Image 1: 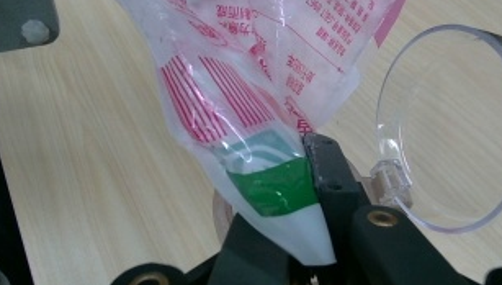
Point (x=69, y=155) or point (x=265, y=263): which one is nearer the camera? point (x=265, y=263)
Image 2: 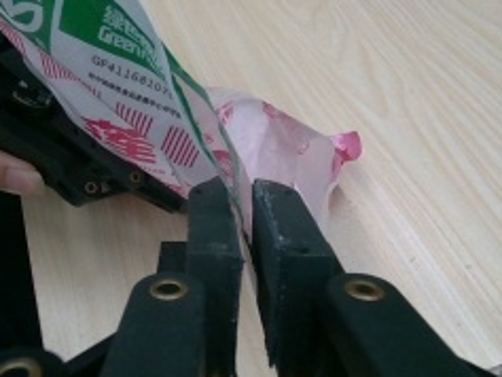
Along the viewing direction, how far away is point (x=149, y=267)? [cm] 24.6 cm
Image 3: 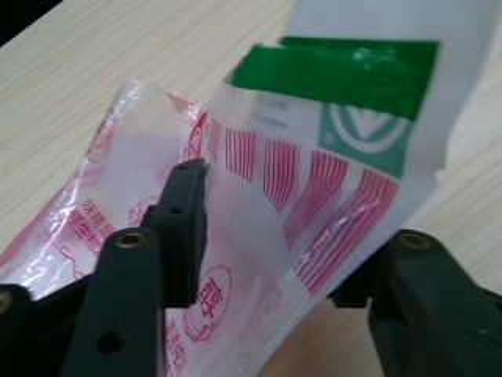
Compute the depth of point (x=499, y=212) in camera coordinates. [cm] 12.2 cm
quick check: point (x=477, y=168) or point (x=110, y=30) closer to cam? point (x=477, y=168)
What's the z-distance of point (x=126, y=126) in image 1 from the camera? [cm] 31.7 cm
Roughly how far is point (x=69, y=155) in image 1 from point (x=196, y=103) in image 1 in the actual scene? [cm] 26.3 cm
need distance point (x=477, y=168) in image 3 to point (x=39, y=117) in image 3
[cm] 27.6 cm
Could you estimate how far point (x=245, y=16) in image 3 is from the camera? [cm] 22.1 cm
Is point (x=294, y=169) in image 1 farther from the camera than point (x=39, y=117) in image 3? no
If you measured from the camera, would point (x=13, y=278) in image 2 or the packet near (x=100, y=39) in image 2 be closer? the packet near (x=100, y=39) in image 2
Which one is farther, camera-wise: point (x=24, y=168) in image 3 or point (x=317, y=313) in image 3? point (x=24, y=168) in image 3
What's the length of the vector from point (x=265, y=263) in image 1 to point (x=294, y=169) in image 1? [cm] 2.2 cm
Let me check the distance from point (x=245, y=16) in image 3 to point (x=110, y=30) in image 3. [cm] 12.5 cm
